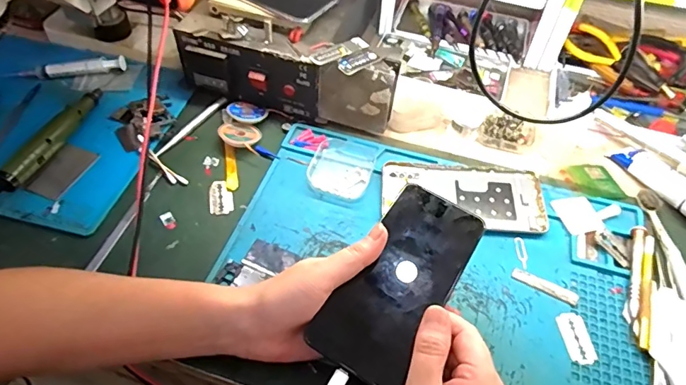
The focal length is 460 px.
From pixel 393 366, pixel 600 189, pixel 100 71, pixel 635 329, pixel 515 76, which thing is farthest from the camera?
pixel 515 76

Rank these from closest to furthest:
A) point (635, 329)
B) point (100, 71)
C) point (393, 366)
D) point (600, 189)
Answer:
point (393, 366) < point (635, 329) < point (600, 189) < point (100, 71)

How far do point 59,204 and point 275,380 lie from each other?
27.2 centimetres

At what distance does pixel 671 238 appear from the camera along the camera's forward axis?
451 mm

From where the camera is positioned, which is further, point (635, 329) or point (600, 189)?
point (600, 189)

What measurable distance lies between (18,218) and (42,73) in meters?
0.212

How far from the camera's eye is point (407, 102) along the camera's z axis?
55.1 centimetres

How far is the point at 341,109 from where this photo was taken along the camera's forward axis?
1.728 feet

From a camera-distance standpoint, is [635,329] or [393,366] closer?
[393,366]

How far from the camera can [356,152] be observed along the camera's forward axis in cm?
49.9

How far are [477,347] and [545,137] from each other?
310 millimetres

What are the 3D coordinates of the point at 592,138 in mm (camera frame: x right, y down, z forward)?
(294, -63, 548)

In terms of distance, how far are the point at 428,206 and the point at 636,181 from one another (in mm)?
271

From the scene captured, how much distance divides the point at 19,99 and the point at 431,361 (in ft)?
1.756

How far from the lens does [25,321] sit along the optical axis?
0.316m

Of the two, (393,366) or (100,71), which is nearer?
(393,366)

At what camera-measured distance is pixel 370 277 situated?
33.8cm

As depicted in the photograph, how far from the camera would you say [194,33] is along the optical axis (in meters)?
0.496

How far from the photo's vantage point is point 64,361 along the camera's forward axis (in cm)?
32.5

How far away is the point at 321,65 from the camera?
0.474 metres

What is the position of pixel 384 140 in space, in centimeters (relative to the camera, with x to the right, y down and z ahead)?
(4.7, -5.8, 52.3)

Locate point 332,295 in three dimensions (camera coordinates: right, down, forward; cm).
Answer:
(-0.8, 7.4, 32.9)

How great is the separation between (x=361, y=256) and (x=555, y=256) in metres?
0.213
